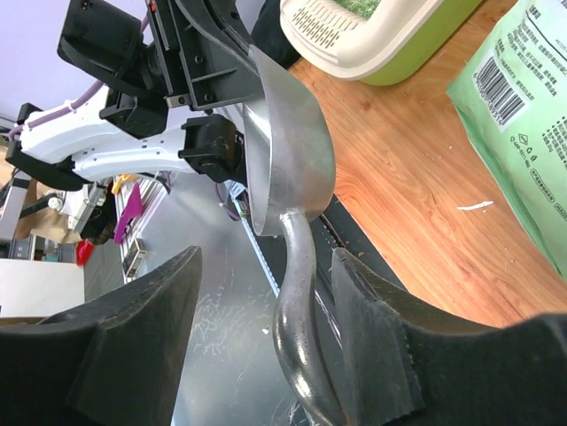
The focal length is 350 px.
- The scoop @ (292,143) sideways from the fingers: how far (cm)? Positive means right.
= 1.2
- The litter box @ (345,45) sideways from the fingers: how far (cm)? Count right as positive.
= 8.2
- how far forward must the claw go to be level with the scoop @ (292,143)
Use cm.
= 4.7
